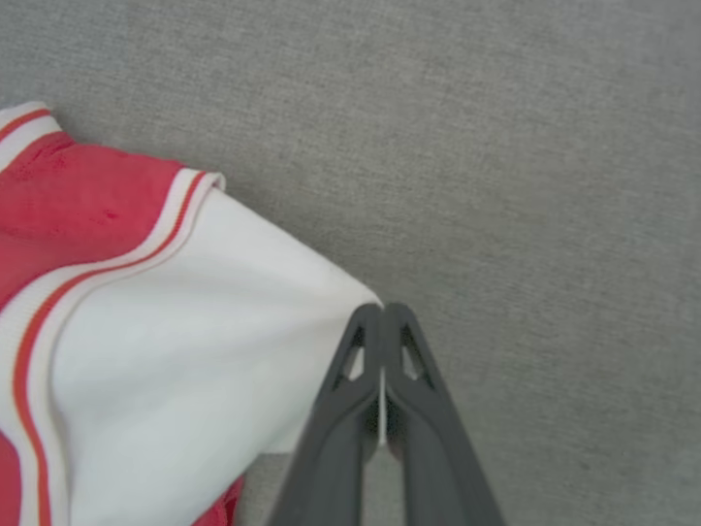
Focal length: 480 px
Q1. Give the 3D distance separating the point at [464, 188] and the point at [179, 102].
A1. roughly 11.4 centimetres

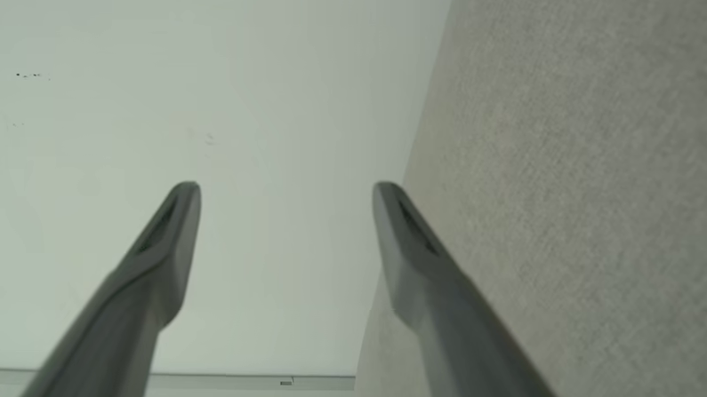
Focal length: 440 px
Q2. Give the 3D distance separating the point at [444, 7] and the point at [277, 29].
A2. roughly 21.0 centimetres

